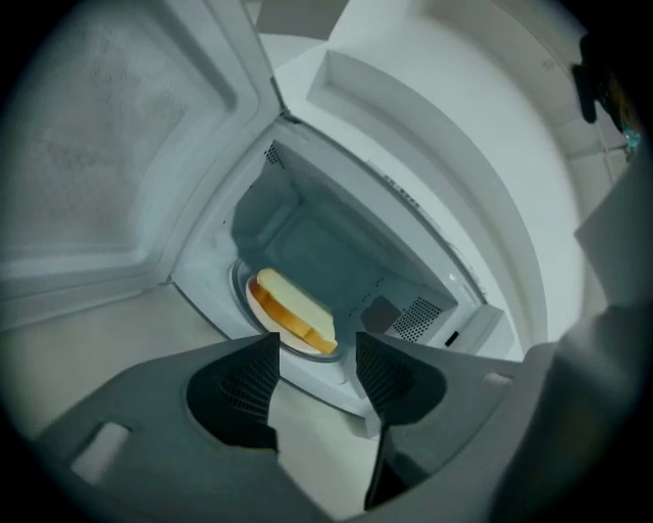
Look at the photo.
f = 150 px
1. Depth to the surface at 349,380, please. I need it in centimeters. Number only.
18.2
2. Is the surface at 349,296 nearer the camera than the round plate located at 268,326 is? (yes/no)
No.
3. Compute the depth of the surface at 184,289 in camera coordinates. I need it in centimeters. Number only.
14.4
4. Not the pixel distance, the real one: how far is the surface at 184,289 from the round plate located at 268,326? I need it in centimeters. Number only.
11.3
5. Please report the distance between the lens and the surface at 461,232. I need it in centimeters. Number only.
47.4
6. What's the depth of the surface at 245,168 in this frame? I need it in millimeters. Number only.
134
